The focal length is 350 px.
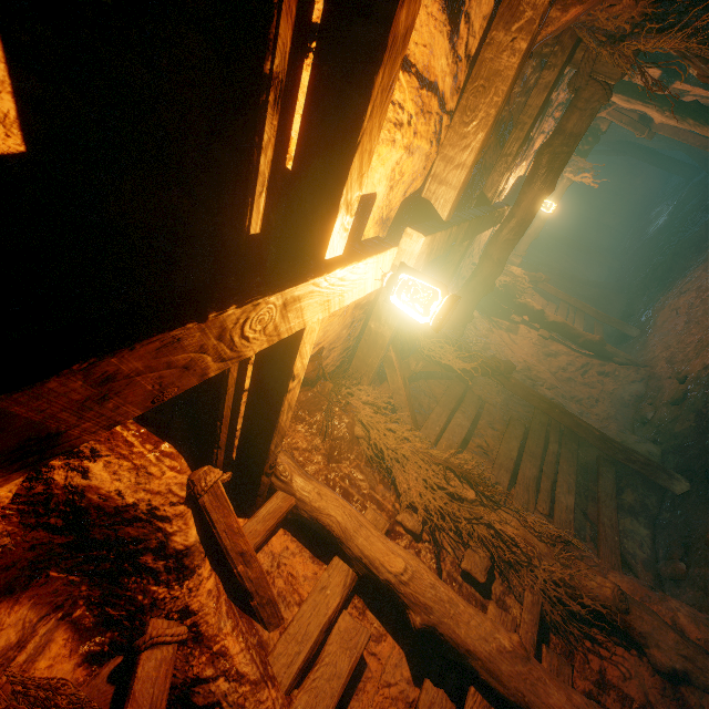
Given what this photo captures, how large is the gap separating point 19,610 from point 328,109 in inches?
100

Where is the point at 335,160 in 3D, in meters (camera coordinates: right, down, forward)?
(-0.08, -0.76, 1.38)

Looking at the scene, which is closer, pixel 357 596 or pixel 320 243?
pixel 320 243

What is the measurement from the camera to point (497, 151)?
470 cm

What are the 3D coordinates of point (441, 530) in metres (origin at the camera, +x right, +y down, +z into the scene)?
(0.90, 1.81, 3.66)

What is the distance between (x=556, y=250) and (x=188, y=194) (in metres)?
19.1

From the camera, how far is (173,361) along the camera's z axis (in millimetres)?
1044

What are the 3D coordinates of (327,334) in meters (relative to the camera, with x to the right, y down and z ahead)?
(-0.24, -0.18, 3.13)

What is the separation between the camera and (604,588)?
3.12m

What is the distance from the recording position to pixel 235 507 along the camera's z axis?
2920mm

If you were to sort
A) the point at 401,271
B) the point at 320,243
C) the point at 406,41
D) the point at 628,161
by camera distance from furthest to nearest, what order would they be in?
the point at 628,161, the point at 401,271, the point at 320,243, the point at 406,41

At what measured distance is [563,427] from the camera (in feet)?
19.8

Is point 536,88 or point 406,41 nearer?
point 406,41

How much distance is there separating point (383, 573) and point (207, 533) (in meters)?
1.36

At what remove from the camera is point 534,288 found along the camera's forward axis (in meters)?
11.2

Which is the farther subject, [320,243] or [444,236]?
[444,236]

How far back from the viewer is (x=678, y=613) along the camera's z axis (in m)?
3.37

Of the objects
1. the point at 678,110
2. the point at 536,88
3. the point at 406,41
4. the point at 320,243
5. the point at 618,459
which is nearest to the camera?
the point at 406,41

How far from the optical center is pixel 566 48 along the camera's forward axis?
3.48 meters

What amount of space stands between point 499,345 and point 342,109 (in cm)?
734

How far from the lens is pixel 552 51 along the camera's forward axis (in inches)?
140

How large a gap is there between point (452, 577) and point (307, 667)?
154 cm

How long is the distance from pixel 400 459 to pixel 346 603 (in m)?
1.32
